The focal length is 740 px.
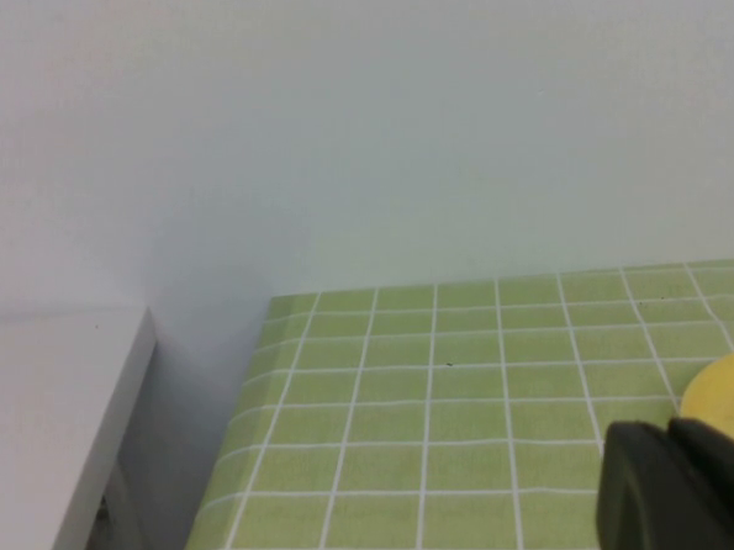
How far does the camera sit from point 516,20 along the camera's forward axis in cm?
51.7

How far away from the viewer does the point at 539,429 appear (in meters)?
0.451

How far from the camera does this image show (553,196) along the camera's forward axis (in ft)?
1.904

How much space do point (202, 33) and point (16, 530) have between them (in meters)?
0.344

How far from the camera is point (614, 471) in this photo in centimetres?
10.5

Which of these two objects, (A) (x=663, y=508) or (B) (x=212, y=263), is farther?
(B) (x=212, y=263)

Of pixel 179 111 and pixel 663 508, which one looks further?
pixel 179 111

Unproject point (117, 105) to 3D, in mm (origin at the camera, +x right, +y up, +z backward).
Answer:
(-185, 126, -558)

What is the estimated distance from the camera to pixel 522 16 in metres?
0.516

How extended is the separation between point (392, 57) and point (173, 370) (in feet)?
1.137

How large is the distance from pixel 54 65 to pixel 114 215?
0.121 metres

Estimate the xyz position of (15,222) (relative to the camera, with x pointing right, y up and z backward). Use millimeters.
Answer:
(-287, 43, -613)

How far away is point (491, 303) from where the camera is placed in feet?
1.941

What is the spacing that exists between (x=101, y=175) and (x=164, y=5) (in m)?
0.145

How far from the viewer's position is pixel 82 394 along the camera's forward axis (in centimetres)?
55.5

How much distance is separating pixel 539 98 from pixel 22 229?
423mm

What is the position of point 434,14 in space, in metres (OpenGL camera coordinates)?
(0.047, 0.179, -0.517)

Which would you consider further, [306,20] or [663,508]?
[306,20]

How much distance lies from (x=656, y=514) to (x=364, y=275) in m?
0.544

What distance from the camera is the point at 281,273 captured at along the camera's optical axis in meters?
0.627

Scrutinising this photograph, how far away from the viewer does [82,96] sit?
55.6 centimetres
